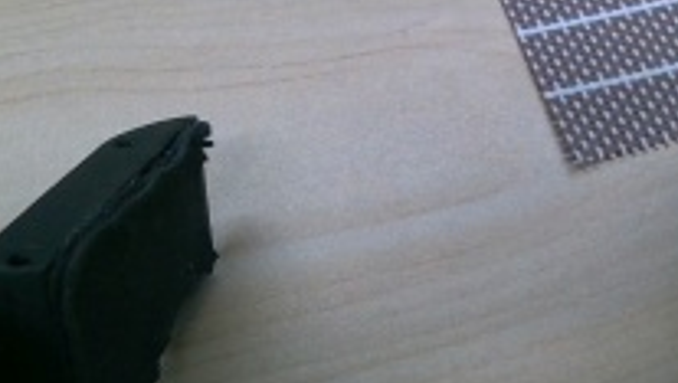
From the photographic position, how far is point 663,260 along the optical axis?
0.324 ft

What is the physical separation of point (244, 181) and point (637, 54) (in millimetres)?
67

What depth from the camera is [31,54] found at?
12.5 centimetres

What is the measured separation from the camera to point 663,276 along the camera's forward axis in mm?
98

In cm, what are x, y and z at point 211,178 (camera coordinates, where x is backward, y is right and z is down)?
(-11.1, -1.9, -0.2)

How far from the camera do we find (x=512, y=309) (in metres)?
0.099

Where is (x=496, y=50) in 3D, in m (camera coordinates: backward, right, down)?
(-0.115, 0.026, -0.024)

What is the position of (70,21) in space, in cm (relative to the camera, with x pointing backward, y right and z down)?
(-12.7, -4.6, -3.0)

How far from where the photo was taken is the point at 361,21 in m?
0.120

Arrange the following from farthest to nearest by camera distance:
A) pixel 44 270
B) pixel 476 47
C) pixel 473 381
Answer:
pixel 476 47 > pixel 473 381 > pixel 44 270

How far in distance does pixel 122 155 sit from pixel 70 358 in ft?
0.080

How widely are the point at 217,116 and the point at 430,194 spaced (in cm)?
3.7

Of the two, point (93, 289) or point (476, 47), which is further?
point (476, 47)

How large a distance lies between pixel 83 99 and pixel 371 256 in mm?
55

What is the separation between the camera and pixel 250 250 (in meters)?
0.107

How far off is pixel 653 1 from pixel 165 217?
0.290 feet

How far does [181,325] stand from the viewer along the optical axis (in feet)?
0.339

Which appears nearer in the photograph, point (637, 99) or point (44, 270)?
point (44, 270)

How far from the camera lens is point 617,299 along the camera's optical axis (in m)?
0.098

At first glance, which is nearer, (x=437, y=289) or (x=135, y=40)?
(x=437, y=289)

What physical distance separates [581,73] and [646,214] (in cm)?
2.5

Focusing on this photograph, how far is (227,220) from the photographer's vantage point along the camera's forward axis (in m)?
0.109

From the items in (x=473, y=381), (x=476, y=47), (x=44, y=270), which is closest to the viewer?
(x=44, y=270)
